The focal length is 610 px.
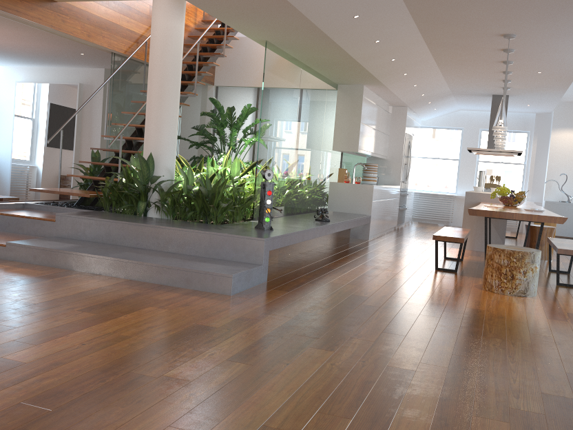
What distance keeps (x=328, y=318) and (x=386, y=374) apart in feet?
3.46

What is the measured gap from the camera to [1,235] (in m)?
5.60

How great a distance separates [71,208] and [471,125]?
9662 millimetres

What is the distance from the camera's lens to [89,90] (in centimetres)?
1002

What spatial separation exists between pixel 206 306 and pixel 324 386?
4.94 ft

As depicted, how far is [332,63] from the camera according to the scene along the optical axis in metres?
7.45

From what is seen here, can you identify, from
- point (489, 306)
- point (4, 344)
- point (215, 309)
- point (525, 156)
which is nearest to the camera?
point (4, 344)

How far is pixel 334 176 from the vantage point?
9.50 m

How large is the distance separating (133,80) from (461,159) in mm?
7865

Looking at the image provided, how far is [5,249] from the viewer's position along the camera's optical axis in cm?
510

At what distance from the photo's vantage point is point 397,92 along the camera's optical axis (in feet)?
31.6

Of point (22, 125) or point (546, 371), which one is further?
point (22, 125)

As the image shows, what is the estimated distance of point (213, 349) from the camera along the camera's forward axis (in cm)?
312

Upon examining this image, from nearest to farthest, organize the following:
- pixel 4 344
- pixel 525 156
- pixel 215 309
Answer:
pixel 4 344, pixel 215 309, pixel 525 156

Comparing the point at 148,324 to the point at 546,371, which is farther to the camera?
the point at 148,324

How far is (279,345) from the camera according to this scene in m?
3.28

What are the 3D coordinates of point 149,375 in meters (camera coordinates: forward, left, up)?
(2.66, 0.60, -0.70)

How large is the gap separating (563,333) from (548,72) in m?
5.32

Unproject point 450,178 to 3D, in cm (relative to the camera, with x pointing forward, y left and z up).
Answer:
(1368, -366, 81)

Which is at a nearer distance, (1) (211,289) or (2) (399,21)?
(1) (211,289)

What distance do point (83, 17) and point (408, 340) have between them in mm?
5578

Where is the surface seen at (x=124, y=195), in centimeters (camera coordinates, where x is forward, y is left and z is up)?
(616, 164, 20)

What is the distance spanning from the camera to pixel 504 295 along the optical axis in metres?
5.33
